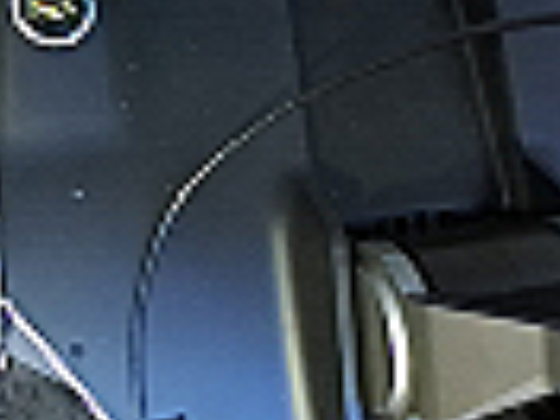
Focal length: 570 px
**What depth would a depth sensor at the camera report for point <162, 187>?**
Close to 15.5 inches.

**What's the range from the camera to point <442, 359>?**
The camera is 12.4 inches from point <442, 359>.

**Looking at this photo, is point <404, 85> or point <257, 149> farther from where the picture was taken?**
That's point <404, 85>.

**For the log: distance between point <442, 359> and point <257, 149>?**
About 7.6 inches, straight-line.

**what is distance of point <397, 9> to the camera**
20.2 inches.

